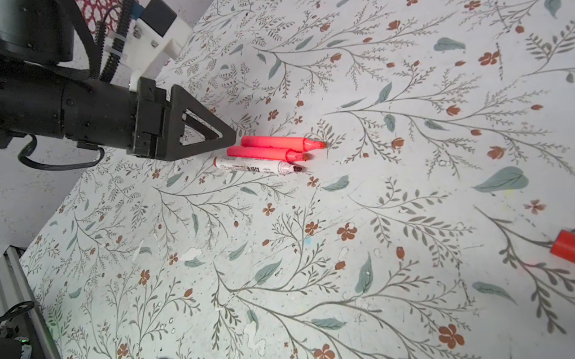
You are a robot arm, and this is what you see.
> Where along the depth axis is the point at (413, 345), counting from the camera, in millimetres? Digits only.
197
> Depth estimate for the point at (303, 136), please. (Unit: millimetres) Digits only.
354
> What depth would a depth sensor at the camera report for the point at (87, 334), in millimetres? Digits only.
353
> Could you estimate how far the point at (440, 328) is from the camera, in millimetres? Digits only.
195
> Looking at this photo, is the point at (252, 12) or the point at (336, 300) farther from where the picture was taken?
point at (252, 12)
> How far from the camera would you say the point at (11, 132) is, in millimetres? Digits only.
259
